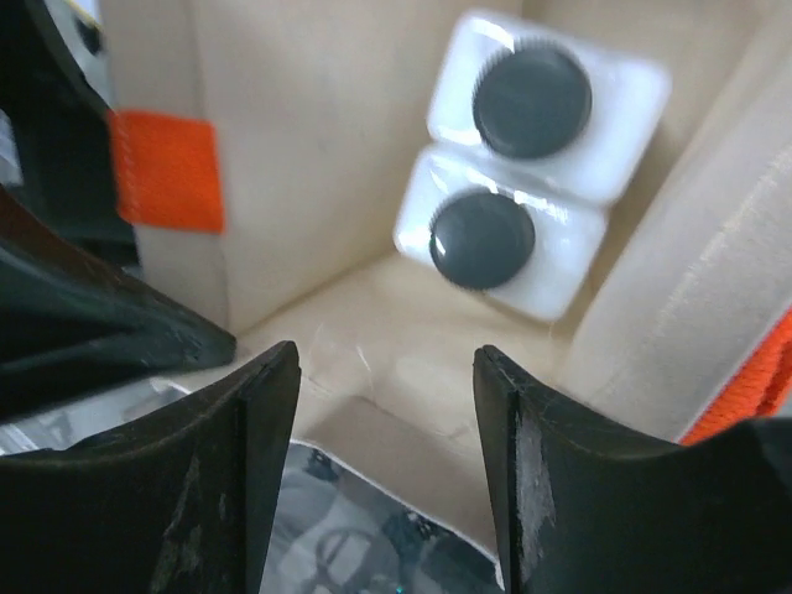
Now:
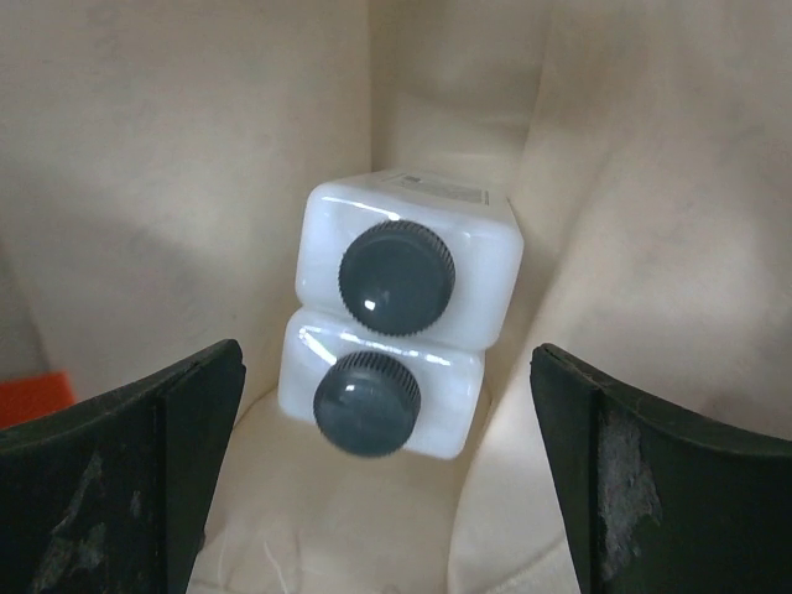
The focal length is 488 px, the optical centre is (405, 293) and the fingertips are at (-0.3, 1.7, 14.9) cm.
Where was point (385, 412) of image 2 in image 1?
[495, 245]
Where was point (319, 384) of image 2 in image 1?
[436, 212]
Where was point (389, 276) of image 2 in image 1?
[521, 96]
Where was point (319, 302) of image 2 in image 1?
[448, 137]
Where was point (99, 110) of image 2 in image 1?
out of view
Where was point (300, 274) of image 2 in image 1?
[435, 104]
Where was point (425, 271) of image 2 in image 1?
[560, 93]
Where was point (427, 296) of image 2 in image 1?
[557, 120]
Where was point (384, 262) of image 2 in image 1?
[519, 82]
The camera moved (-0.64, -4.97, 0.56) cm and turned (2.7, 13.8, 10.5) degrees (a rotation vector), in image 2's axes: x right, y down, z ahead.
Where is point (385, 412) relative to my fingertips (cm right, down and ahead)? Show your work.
Same point in image 1: (495, 245)
Lens distortion: small
Corrected for the turn = (495, 245) rotated by (-2.7, -13.8, -10.5) degrees = (369, 264)
Shift in y = 264 − 412 = -148 px
Pixels from centre = 264 − 293 = -29 px
Depth = (focal length × move down − pixels from centre × move ahead) / shift = (488 × (-4.97) − (-29) × 0.56) / (-148) = (-2425.36 − (-16.24)) / (-148) = -2409.12 / (-148) = 16.3 cm
Right of the camera = (x − centre x) × depth / focal length = (385 − 405) × 16.3 / 488 = -0.7 cm
Down from the camera = (y − centre y) × depth / focal length = (412 − 293) × 16.3 / 488 = 4.0 cm
From the fingertips = (right, down, depth) − fingertips = (-0.7, 4.0, 16.3) − (-0.3, 1.7, 14.9) = (-0.4, 2.3, 1.4) cm
If I closed now, would that point be between the fingertips? no
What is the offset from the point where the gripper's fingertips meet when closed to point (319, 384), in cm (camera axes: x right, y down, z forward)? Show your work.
Same point in image 1: (436, 212)
Lens distortion: small
Corrected for the turn = (436, 212) rotated by (-2.7, -13.8, -10.5) degrees = (305, 241)
Shift in y = 241 − 384 = -143 px
Pixels from centre = 241 − 293 = -52 px
Depth = (focal length × move down − pixels from centre × move ahead) / shift = (488 × (-4.97) − (-52) × 0.56) / (-143) = (-2425.36 − (-29.12)) / (-143) = -2396.24 / (-143) = 16.8 cm
Right of the camera = (x − centre x) × depth / focal length = (319 − 405) × 16.8 / 488 = -3.0 cm
Down from the camera = (y − centre y) × depth / focal length = (384 − 293) × 16.8 / 488 = 3.1 cm
From the fingertips = (right, down, depth) − fingertips = (-3.0, 3.1, 16.8) − (-0.3, 1.7, 14.9) = (-2.7, 1.4, 1.9) cm
If I closed now, would that point be between the fingertips? no
